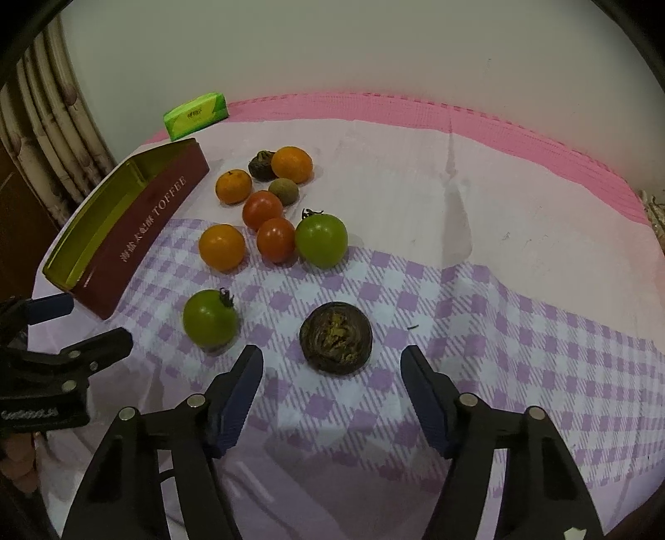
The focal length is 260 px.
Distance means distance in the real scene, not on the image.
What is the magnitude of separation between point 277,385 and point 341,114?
1.264 feet

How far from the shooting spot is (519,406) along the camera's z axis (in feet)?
0.36

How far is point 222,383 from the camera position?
85mm

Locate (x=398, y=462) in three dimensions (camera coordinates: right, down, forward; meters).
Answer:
(0.035, 0.094, 0.106)

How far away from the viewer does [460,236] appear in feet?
0.58

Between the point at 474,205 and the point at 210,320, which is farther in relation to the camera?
the point at 474,205

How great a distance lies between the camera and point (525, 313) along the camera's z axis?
0.14m

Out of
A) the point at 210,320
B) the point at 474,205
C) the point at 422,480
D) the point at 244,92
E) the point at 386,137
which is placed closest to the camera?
the point at 422,480

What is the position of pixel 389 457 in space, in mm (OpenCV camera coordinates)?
(30, 91, 108)

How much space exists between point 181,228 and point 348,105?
0.34 metres

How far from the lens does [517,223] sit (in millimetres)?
185

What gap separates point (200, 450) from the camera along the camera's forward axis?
53mm

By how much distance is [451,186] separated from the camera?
214mm

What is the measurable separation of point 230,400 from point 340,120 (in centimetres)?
37.8

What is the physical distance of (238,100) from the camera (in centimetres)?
47.9

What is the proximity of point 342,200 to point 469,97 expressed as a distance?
0.38m

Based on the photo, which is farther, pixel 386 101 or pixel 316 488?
pixel 386 101

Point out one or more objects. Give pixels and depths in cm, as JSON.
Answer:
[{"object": "green tomato", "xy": [210, 317], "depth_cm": 13.2}, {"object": "dark wrinkled fruit", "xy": [336, 338], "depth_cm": 12.5}]
